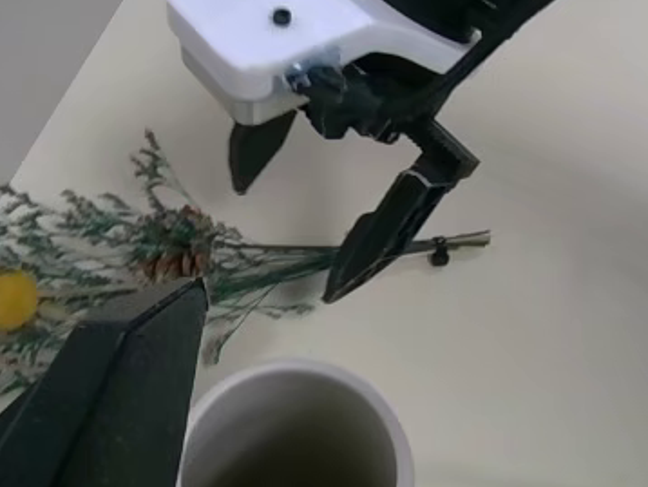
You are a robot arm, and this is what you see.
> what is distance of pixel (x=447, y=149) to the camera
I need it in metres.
roughly 0.261 metres
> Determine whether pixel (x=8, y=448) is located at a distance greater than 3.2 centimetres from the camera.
yes
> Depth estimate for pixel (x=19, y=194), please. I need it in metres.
roughly 0.373 metres
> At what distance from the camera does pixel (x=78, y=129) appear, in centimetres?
roughly 41.2 centimetres
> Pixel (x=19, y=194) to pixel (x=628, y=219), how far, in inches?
roughly 13.1 inches
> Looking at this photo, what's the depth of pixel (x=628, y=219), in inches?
roughly 15.8 inches
